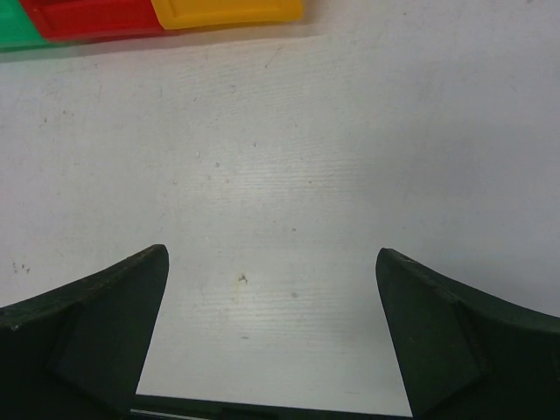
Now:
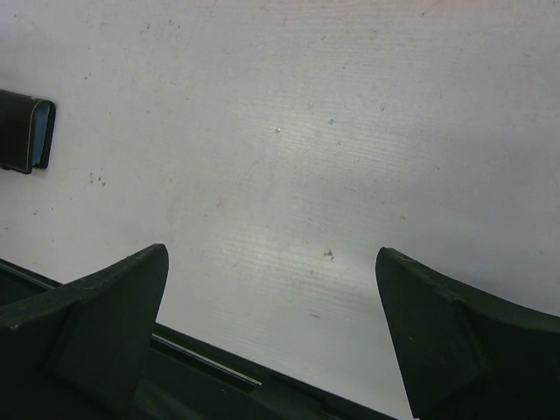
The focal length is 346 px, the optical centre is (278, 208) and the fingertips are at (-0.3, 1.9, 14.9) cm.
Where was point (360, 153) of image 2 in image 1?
[246, 185]
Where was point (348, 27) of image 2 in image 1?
[212, 87]
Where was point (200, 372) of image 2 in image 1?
out of view
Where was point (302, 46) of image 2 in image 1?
[179, 109]
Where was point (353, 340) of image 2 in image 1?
[284, 350]
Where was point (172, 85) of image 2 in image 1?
[77, 165]
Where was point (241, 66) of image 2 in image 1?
[133, 136]
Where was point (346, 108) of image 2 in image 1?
[226, 151]
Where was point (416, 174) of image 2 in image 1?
[294, 191]
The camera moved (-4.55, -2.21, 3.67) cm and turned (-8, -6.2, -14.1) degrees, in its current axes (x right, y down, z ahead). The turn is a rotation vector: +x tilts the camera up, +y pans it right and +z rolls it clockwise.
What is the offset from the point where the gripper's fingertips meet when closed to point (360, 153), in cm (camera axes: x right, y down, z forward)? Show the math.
Match in image 1: (246, 185)
Lens distortion: small
Without the rotation = (246, 185) rotated by (8, 6.2, 14.1) degrees = (296, 134)
Shift in x = 296 - 360 = -64 px
Pixels from centre = 296 - 278 = 18 px
Depth = (focal length * move right - pixels from centre * move ahead) / shift = (346 * (-4.55) - 18 * 3.67) / (-64) = (-1574.3 - 66.06) / (-64) = -1640.36 / (-64) = 25.6 cm
Right of the camera = (x - centre x) * depth / focal length = (360 - 278) * 25.6 / 346 = 6.1 cm
Down from the camera = (y - centre y) * depth / focal length = (153 - 208) * 25.6 / 346 = -4.1 cm
From the fingertips = (right, down, depth) - fingertips = (6.1, -4.1, 25.6) - (-0.3, 1.9, 14.9) = (6.4, -6.0, 10.7) cm
Between the fingers? no
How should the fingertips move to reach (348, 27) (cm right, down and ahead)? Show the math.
Match in image 1: (212, 87)
Lens distortion: small
Without the rotation = (212, 87) rotated by (8, 6.2, 14.1) degrees = (286, 23)
Shift in x = 286 - 348 = -62 px
Pixels from centre = 286 - 278 = 8 px
Depth = (focal length * move right - pixels from centre * move ahead) / shift = (346 * (-4.55) - 8 * 3.67) / (-62) = (-1574.3 - 29.36) / (-62) = -1603.66 / (-62) = 25.9 cm
Right of the camera: about 5.3 cm
Down from the camera: about -13.8 cm
From the fingertips = (right, down, depth) - fingertips = (5.3, -13.8, 25.9) - (-0.3, 1.9, 14.9) = (5.6, -15.7, 11.0) cm
Between the fingers? no
